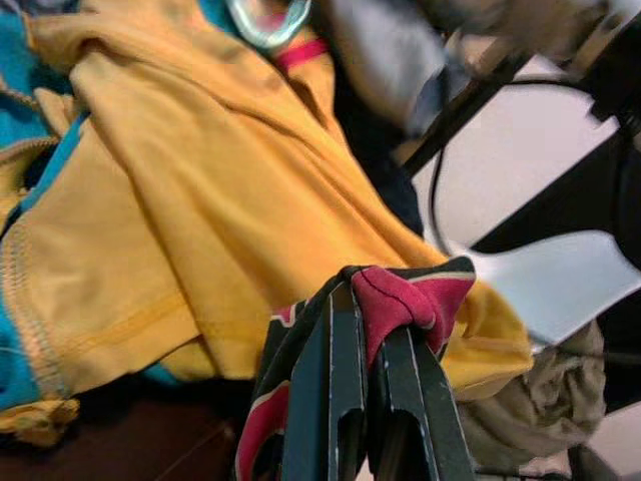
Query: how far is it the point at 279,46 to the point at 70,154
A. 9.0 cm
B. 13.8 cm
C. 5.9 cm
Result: B
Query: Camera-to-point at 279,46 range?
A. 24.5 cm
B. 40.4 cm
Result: A
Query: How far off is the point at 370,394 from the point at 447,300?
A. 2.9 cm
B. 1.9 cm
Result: A
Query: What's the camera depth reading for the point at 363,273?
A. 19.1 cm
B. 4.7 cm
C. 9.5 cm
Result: C
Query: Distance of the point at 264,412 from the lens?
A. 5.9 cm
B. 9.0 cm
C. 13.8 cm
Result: B
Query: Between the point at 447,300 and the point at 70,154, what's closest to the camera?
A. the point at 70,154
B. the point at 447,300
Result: B
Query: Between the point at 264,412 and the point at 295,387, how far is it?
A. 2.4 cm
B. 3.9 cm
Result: A
